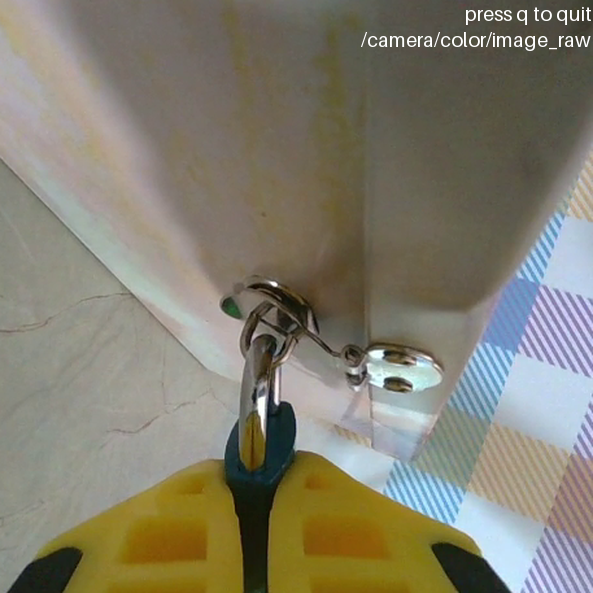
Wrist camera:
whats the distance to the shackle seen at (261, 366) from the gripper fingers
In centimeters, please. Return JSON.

{"value_cm": 2.8}

